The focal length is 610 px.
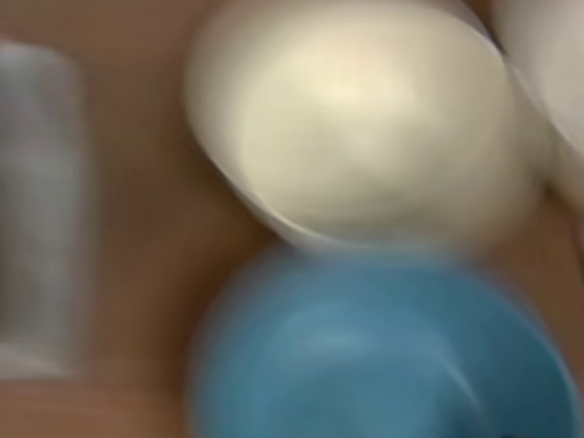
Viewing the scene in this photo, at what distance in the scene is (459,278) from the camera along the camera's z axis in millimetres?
332

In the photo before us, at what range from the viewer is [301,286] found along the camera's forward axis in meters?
0.339

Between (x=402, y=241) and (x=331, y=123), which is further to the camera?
(x=331, y=123)

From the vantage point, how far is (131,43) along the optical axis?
0.448 m

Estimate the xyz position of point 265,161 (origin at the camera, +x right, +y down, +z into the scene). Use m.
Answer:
(-0.019, -0.038, 0.404)

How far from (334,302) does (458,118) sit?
0.146 m

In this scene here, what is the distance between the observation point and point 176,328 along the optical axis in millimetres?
356

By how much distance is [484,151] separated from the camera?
40.8 cm

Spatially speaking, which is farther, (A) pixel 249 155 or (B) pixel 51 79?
(B) pixel 51 79

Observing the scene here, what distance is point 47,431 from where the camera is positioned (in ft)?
1.078

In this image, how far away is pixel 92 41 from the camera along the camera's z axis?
449 mm

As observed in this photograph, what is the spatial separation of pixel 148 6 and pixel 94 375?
285mm

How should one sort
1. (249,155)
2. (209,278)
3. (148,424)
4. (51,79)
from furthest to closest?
(51,79)
(249,155)
(209,278)
(148,424)

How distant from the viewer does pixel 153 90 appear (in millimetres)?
430

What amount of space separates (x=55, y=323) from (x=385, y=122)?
24.9 cm

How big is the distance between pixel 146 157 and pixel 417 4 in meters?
0.195

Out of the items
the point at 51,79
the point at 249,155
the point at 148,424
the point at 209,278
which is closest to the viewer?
the point at 148,424

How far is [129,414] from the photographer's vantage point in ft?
1.097

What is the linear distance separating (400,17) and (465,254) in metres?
0.156

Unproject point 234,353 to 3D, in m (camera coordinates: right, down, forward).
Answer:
(-0.032, 0.074, 0.329)

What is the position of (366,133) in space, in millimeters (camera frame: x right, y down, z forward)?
(46, -55, 414)

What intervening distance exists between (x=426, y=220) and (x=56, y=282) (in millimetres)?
232

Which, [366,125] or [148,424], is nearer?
[148,424]
